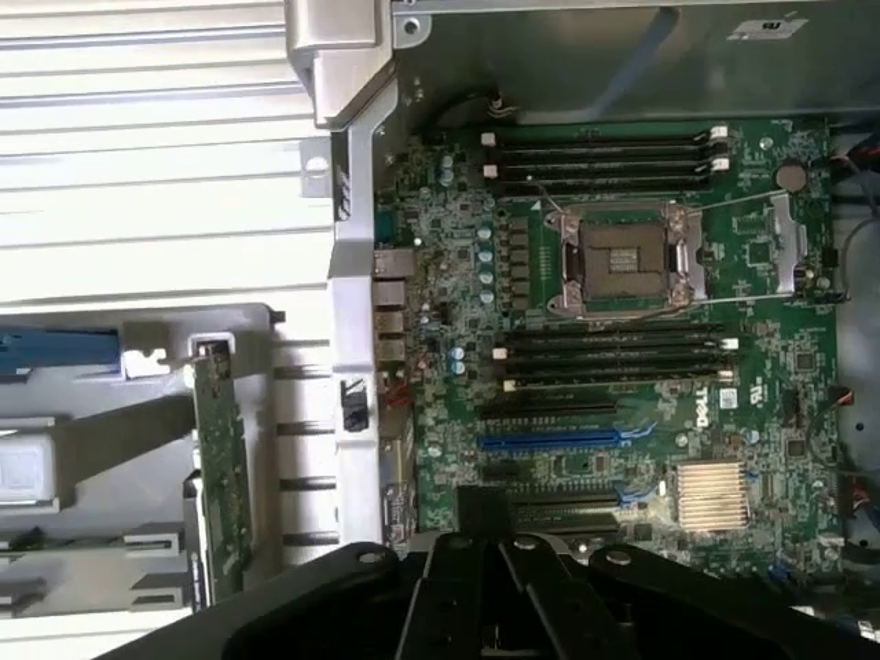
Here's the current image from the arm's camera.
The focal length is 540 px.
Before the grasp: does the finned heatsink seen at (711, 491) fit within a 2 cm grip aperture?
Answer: no
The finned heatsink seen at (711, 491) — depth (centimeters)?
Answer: I'd say 35.2 cm.
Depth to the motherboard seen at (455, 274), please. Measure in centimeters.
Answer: Roughly 35.6 cm.
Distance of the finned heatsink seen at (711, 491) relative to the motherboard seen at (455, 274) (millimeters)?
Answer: Around 220 mm, point to point.
